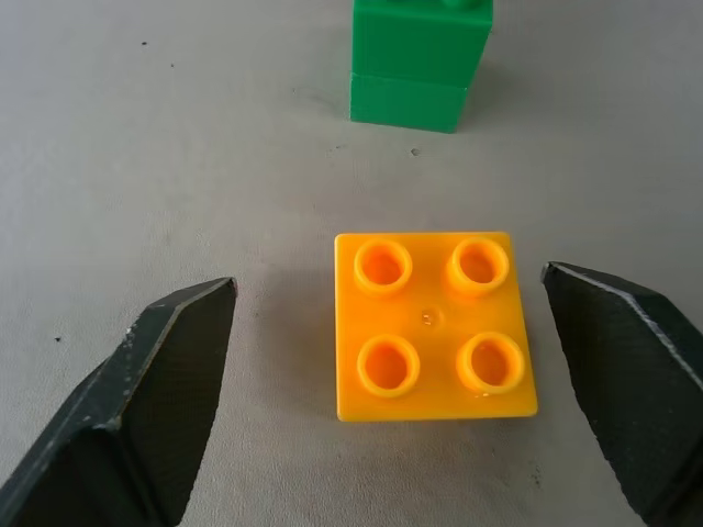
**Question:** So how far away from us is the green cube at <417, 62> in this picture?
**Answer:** About 4.2 inches.

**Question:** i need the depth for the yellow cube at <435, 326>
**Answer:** Depth: 3.4 inches.

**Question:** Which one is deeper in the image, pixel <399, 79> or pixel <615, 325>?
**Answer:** Pixel <399, 79> is further away.

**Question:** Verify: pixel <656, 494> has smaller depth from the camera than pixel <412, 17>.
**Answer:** yes

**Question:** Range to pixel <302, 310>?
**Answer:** Close to 4.3 inches.

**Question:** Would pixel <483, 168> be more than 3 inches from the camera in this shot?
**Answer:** yes

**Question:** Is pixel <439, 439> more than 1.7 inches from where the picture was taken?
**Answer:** yes

